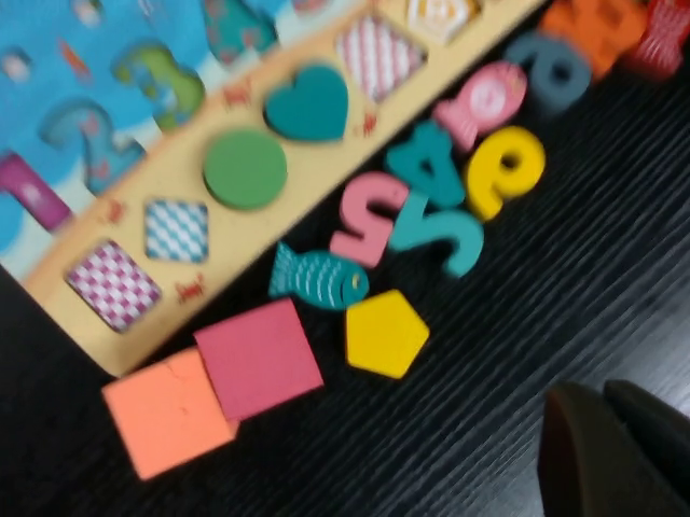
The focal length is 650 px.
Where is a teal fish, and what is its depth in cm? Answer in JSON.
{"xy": [327, 280], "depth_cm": 26.5}
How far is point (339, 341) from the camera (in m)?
0.267
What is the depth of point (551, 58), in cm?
28.8
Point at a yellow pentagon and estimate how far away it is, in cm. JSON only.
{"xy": [386, 333], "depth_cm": 26.4}
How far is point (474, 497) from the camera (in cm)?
26.3
